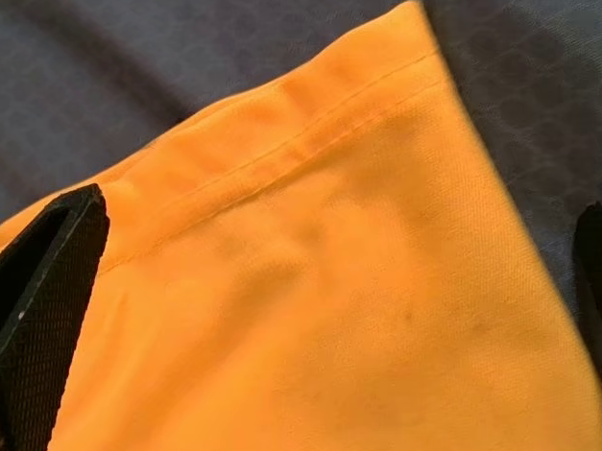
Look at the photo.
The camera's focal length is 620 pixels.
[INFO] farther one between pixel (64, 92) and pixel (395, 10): pixel (64, 92)
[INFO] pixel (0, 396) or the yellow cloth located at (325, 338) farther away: yellow cloth located at (325, 338)
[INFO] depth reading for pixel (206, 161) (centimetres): 14.8
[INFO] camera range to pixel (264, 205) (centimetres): 14.3
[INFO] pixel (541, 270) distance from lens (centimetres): 12.0
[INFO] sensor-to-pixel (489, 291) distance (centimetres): 12.3
